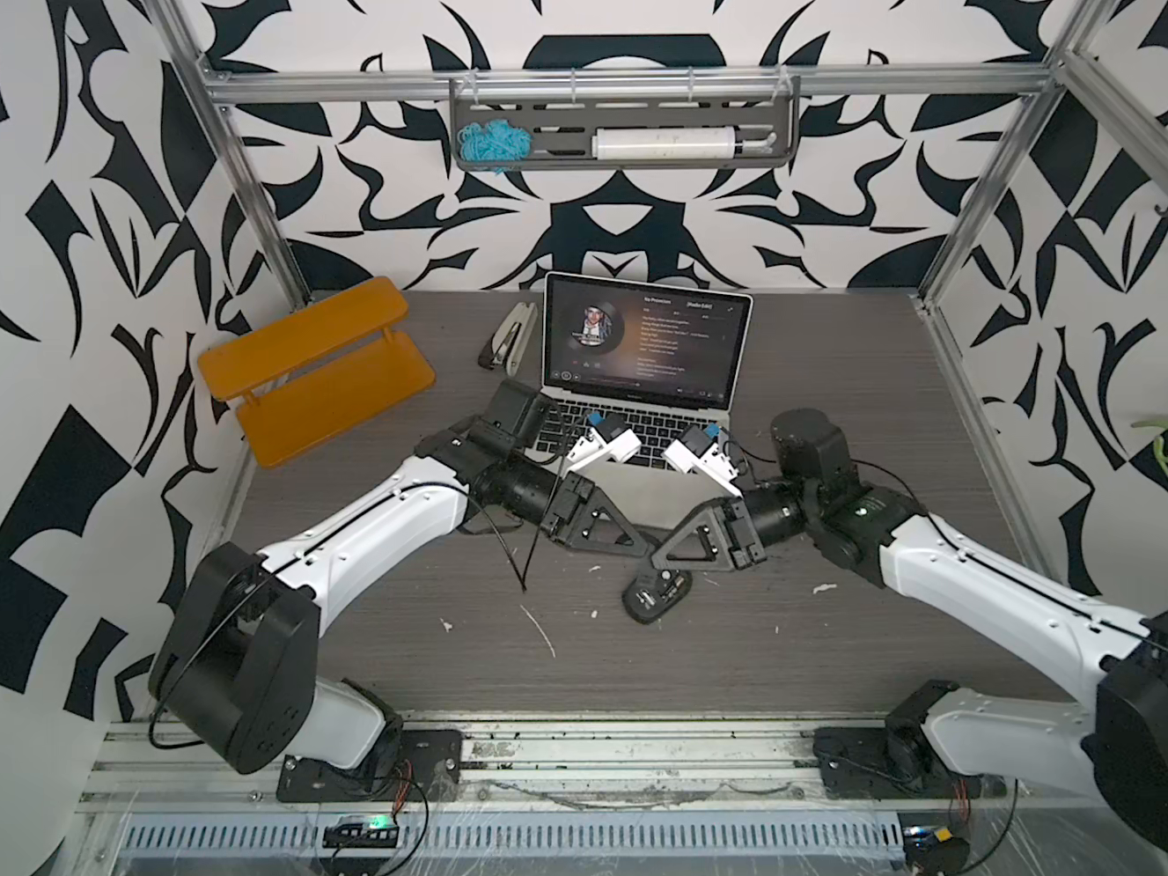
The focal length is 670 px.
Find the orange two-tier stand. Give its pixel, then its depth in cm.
(304, 373), 109.1 cm
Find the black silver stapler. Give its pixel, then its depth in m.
(509, 347), 1.103 m
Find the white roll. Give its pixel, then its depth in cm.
(667, 143), 90.8 cm
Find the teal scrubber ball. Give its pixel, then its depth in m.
(499, 143), 0.920 m
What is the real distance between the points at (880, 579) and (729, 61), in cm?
70.6
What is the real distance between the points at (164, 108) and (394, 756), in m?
0.840
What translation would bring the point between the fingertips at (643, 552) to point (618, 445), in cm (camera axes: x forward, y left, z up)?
2.7, 2.4, 10.4
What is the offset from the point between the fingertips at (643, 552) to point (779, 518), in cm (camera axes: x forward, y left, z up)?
-1.5, -13.2, 3.8
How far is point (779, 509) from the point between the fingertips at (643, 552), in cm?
14.1
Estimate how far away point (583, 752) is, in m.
0.765
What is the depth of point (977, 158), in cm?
105.2
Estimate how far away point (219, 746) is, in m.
0.424
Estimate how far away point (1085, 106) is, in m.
0.856
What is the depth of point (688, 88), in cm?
93.6
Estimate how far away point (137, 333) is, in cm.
83.2
